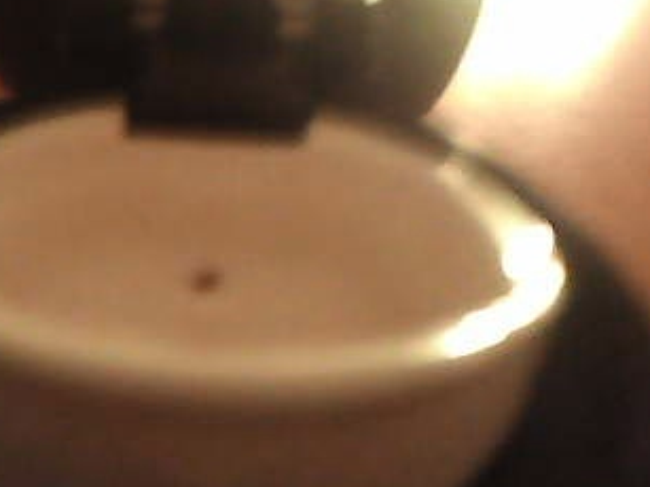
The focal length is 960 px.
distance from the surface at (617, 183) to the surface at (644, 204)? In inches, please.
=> around 0.7 in
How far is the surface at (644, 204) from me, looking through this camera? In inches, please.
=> around 16.9 in
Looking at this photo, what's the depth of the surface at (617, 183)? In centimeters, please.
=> around 44.2 cm
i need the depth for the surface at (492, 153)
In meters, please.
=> around 0.455 m
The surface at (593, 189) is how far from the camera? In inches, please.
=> around 17.2 in
